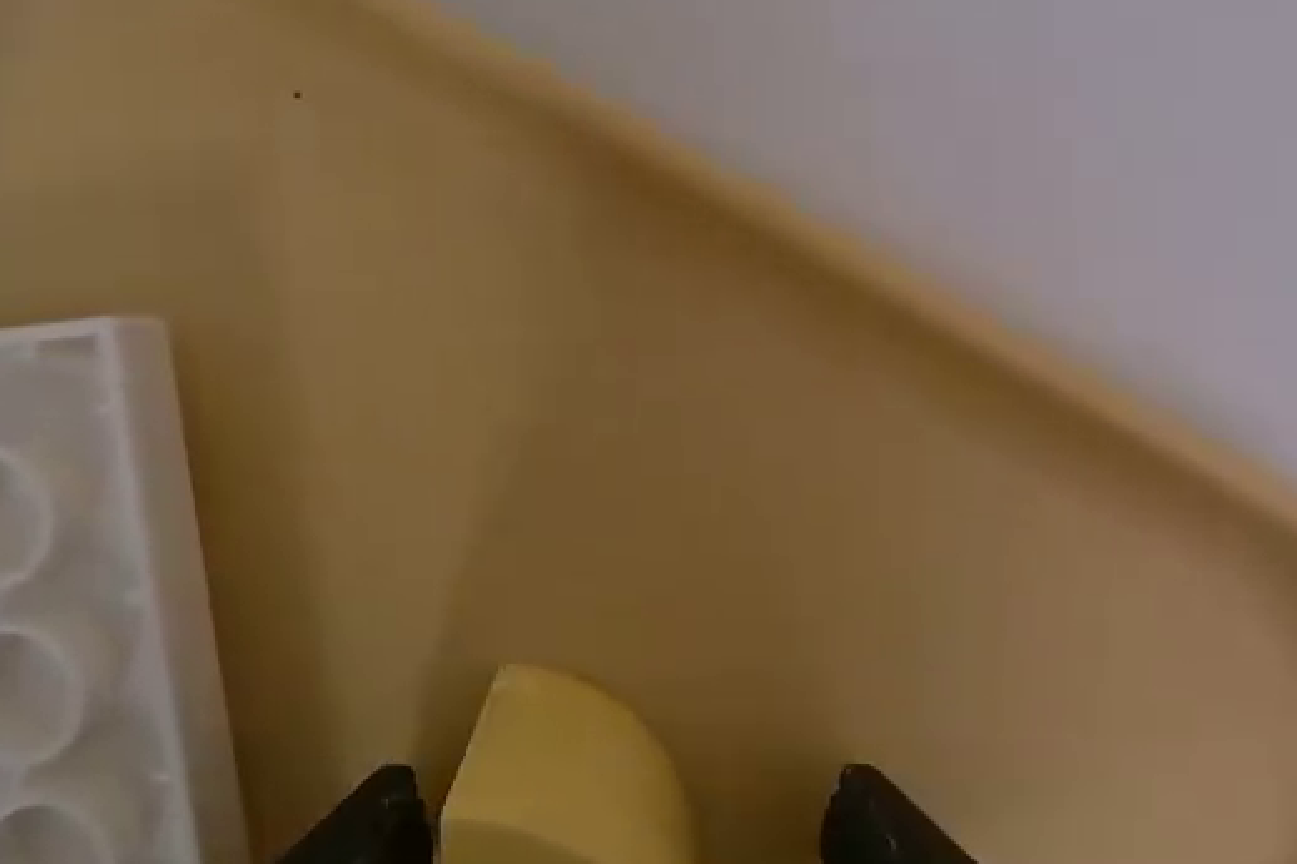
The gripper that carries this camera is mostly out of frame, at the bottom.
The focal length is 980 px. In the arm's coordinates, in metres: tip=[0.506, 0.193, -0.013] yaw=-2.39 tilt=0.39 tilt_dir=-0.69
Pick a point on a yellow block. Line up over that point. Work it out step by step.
Yellow block: at (577, 860)
Going straight down, the gripper lands at: (622, 822)
Offset right in the image ≈ -0.002 m
Offset up in the image ≈ 0.007 m (measured in the arm's xy plane; from this camera angle, the point appears below the landing spot)
Image right, in the arm's axes = (cos(yaw), sin(yaw)) = (cos(-2.39), sin(-2.39)) = (-0.731, -0.683)
Image up, in the arm's axes = (-sin(yaw), cos(yaw)) = (0.683, -0.731)
Move = offset right * image right + offset up * image up = -0.002 * (-0.731, -0.683) + 0.007 * (0.683, -0.731) = (0.006, -0.004) m
Target = tip + move = (0.506, 0.193) + (0.006, -0.004) = (0.512, 0.189) m
Distance to move = sqrt(0.006^2 + (-0.004)^2) = 0.007 m
Lined up to begin with (within 0.02 m)? 0.007 < 0.02, so yes
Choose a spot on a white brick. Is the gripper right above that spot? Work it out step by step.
White brick: at (171, 609)
Going straight down, the gripper lands at: (622, 822)
Offset right in the image ≈ -0.038 m
Offset up in the image ≈ 0.023 m
Image right, in the arm's axes = (cos(yaw), sin(yaw)) = (cos(-2.39), sin(-2.39)) = (-0.731, -0.683)
Image up, in the arm's axes = (-sin(yaw), cos(yaw)) = (0.683, -0.731)
Move = offset right * image right + offset up * image up = -0.038 * (-0.731, -0.683) + 0.023 * (0.683, -0.731) = (0.043, 0.009) m
Target = tip + move = (0.506, 0.193) + (0.043, 0.009) = (0.549, 0.202) m
Distance to move = sqrt(0.043^2 + 0.009^2) = 0.044 m
Lined up (within 0.02 m)? 0.044 >= 0.02, so no
